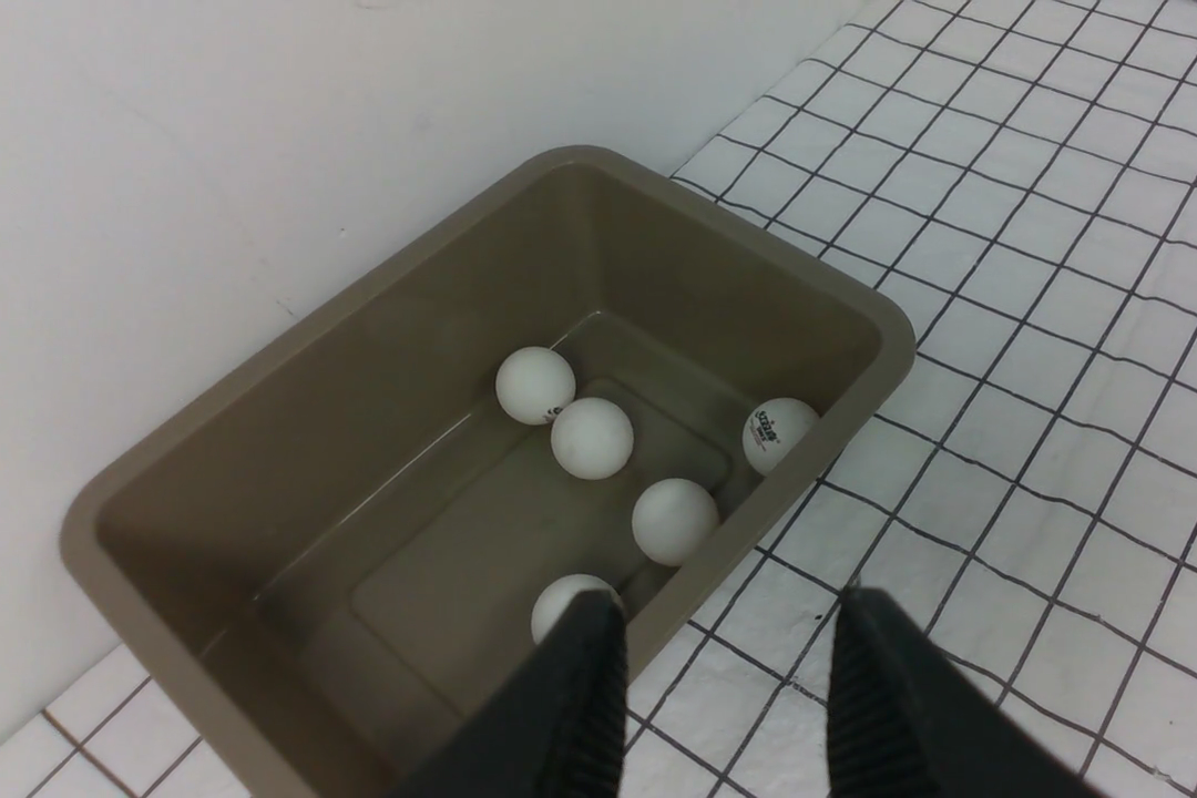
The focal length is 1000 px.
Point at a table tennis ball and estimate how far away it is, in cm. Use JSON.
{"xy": [535, 384], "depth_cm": 49.8}
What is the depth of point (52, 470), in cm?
40.1
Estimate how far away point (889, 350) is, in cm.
42.3
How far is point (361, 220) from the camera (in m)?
0.46
